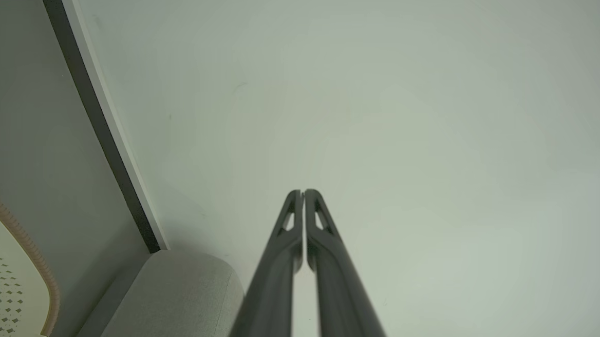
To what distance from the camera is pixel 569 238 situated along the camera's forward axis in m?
0.788

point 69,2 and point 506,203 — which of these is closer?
point 69,2

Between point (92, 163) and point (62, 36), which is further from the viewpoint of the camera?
point (92, 163)

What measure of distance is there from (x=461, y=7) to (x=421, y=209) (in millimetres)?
500

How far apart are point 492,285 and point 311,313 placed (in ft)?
2.288

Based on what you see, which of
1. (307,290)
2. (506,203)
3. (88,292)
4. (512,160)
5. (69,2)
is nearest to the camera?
(69,2)

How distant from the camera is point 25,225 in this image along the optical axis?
437 millimetres

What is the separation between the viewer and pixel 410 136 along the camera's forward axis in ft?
2.043

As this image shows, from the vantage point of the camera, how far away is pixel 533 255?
2.716ft

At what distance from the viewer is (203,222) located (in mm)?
770

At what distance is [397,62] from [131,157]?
0.687 metres

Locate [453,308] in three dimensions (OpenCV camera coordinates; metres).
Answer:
(0.623, 0.568, 0.988)

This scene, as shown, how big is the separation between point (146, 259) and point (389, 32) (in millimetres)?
801

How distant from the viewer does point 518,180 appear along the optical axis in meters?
0.676

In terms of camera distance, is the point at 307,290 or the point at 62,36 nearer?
the point at 62,36

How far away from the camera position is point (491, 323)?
1.042 metres

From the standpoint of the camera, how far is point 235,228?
0.781 meters

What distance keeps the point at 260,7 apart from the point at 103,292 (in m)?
0.785

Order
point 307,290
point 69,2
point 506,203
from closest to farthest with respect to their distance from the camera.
point 69,2
point 506,203
point 307,290

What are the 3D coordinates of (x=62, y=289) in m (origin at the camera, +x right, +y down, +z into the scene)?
(-0.518, 0.263, 0.508)

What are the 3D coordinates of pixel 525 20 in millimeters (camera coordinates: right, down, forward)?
(450, -296, 492)

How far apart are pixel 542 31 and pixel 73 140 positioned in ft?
3.383

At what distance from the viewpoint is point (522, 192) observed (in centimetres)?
69.6
